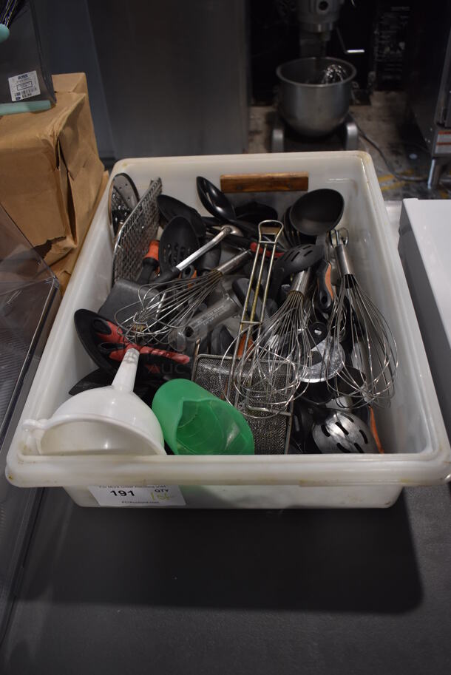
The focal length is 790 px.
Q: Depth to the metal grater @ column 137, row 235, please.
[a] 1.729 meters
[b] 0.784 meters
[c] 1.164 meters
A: [c] 1.164 meters
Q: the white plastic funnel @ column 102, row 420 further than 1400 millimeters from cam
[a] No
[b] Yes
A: [a] No
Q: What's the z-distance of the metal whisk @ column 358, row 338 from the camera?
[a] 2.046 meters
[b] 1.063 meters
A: [b] 1.063 meters
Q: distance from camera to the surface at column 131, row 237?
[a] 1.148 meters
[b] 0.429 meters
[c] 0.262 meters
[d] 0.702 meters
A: [a] 1.148 meters
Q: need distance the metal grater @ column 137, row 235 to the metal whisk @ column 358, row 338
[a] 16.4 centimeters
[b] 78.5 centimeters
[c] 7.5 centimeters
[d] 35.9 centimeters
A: [d] 35.9 centimeters
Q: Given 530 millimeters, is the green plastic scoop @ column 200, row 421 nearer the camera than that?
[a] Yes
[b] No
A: [b] No
